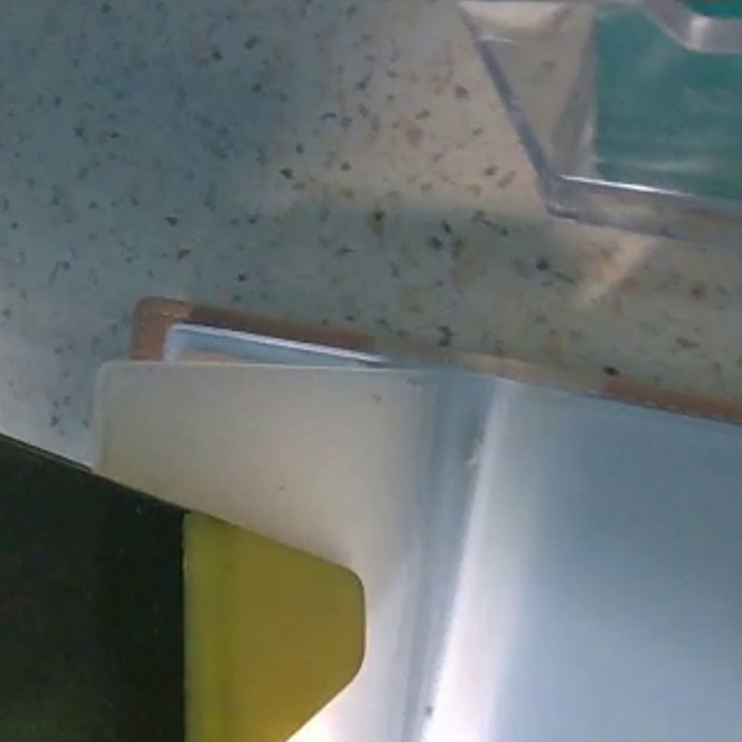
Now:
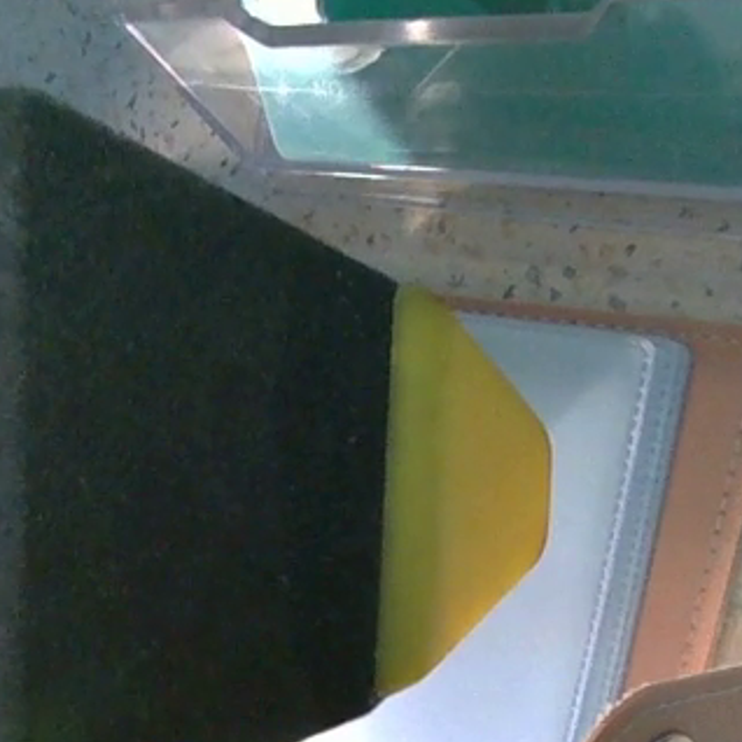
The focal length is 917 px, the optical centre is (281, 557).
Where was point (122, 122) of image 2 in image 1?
[346, 107]
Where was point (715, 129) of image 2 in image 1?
out of view
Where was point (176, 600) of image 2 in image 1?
moved
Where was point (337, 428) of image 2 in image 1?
moved
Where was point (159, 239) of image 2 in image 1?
moved
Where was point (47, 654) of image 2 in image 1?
moved
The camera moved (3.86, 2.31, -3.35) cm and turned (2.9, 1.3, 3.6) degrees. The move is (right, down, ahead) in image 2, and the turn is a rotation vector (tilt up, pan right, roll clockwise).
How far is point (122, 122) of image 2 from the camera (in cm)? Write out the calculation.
In image 1: (346, 107)
Lens distortion: small
Without the rotation = (346, 107) rotated by (-2.9, -1.3, -3.6) degrees = (298, 161)
Parallax in x = 298 - 122 = 176 px
Pixels from centre = 298 - 281 = 17 px
Depth = (focal length × move right - pixels from centre × move ahead) / parallax = (917 × 3.86 - 17 × (-3.35)) / 176 = (3539.62 - (-56.95)) / 176 = 3596.57 / 176 = 20.4 cm
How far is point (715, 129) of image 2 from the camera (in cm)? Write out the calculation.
In image 1: out of view, so can't triangulate
Depth ≈ 12.3 cm
